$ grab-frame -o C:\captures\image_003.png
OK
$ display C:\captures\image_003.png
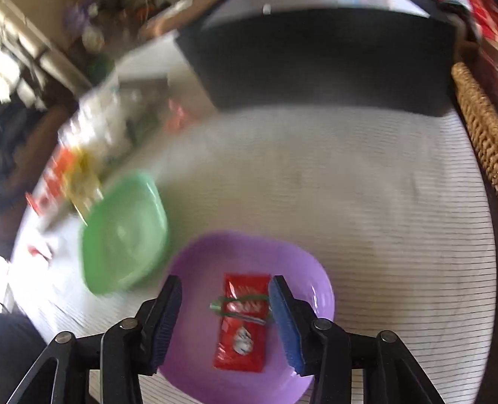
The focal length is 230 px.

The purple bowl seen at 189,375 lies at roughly 136mm from the camera.
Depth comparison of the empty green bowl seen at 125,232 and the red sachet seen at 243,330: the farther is the empty green bowl.
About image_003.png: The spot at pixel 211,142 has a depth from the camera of 259mm.
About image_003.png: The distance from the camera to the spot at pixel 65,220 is 298mm.
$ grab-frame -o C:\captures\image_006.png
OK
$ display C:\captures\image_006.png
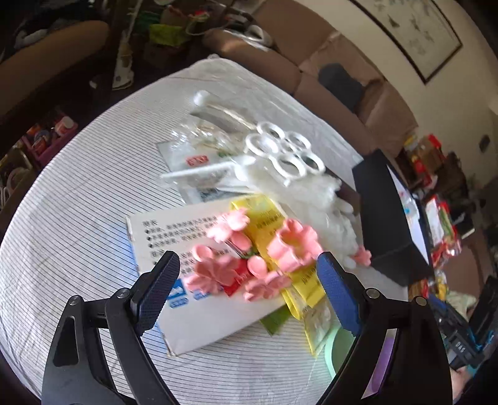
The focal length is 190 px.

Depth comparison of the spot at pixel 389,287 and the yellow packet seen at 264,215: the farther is the spot at pixel 389,287.
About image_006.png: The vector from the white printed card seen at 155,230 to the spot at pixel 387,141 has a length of 1847mm.
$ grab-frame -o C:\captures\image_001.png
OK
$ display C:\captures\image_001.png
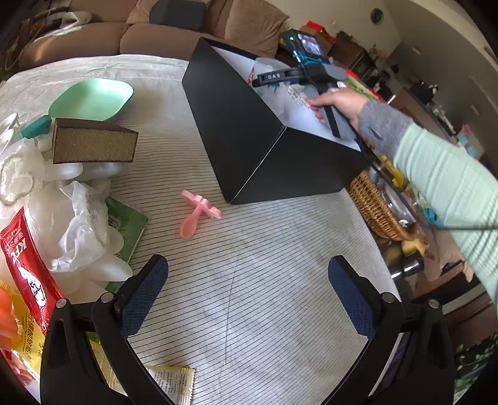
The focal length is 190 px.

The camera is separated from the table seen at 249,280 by 184mm.
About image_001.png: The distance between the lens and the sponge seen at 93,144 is 101mm.
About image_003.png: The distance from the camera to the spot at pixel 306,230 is 178mm.
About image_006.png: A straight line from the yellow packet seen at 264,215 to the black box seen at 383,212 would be 323mm long.
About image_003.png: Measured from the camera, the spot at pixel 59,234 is 288mm away.
